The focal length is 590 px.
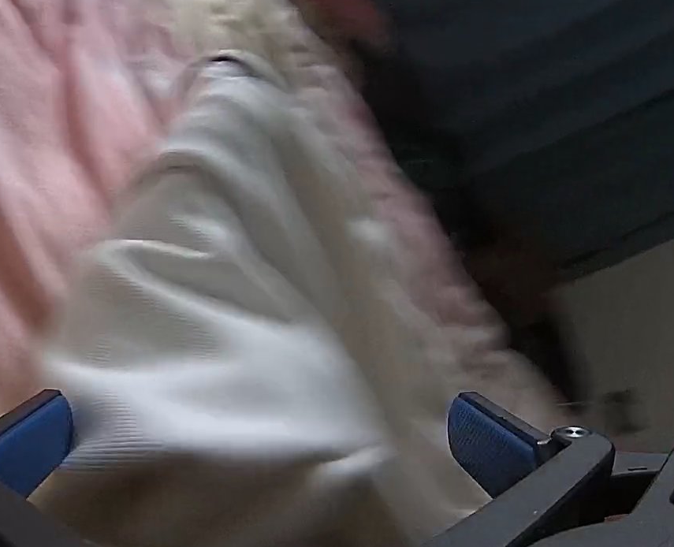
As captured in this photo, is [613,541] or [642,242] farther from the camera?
[642,242]

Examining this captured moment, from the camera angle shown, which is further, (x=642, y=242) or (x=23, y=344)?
(x=642, y=242)

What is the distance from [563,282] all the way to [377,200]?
1.733 metres

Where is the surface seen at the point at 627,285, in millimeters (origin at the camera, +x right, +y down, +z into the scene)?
(1123, 53, 2071)

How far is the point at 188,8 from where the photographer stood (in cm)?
45.1

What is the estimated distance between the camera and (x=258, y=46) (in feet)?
1.932

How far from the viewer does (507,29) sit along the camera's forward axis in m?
1.673

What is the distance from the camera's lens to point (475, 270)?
189.3 cm

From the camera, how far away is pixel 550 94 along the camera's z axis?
1.790m

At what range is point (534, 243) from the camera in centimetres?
213.6

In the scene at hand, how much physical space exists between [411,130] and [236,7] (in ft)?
3.467

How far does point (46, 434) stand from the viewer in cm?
11.7

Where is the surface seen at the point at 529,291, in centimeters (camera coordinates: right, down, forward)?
(63.6, 6.0, 187.2)

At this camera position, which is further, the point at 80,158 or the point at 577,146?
the point at 577,146

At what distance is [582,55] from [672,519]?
6.389 feet

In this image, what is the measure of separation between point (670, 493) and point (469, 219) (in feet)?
6.748

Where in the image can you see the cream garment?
(225, 338)

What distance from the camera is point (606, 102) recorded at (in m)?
1.794
